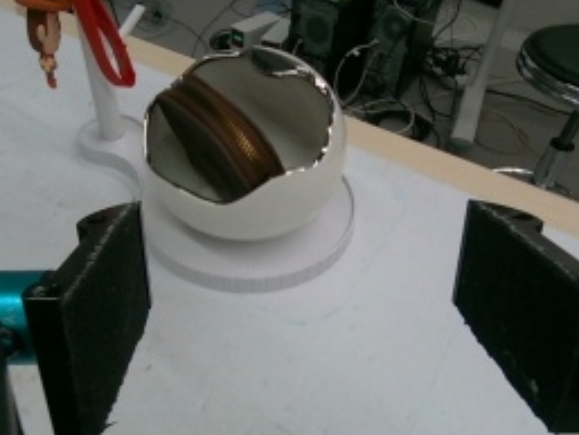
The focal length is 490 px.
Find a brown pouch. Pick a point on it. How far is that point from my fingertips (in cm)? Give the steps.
Where the fingertips would meet: at (301, 291), depth ≈ 11.2 cm
Brown pouch: at (233, 154), depth ≈ 27.9 cm
Forward = object depth - fingertip depth = 27.9 - 11.2 = 16.7 cm
Right of the fingertips ≈ -2.6 cm
Down from the fingertips ≈ -6.8 cm
Straight-line distance = sqrt(forward^2 + right^2 + down^2) = sqrt(16.7^2 + (-2.6)^2 + (-6.8)^2) = 18.2 cm
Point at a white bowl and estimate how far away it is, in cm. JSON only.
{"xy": [284, 98], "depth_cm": 31.8}
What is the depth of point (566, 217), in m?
0.428
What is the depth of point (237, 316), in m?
0.320
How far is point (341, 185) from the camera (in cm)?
39.5
